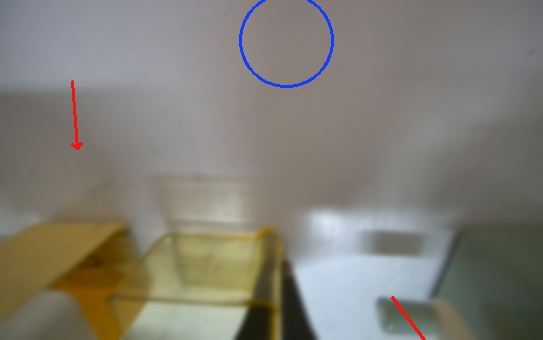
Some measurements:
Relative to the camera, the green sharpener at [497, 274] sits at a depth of 0.072 m.
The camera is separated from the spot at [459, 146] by 0.073 m.
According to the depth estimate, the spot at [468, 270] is 0.082 m from the camera.
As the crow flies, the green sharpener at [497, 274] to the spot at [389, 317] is 0.044 m.
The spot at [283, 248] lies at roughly 0.095 m from the camera.
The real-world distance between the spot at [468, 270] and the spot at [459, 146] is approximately 0.052 m.
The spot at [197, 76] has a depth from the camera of 0.068 m.
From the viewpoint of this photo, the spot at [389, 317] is 0.072 m away.
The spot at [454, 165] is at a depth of 0.076 m.
